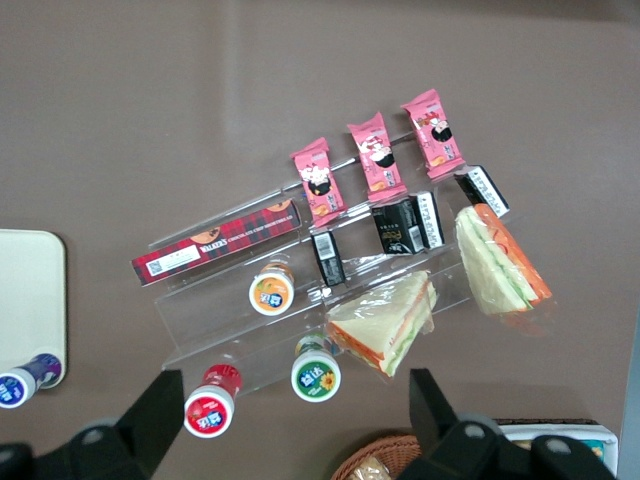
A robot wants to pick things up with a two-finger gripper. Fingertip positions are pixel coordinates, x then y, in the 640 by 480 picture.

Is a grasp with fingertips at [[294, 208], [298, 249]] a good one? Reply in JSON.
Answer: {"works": false, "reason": "finger_hits_object"}

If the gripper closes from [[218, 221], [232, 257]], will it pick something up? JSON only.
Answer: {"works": true}

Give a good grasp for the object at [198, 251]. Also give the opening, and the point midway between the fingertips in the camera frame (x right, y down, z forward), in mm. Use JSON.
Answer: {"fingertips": [[213, 221], [229, 260]], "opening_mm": 62, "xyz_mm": [-149, 1, 561]}

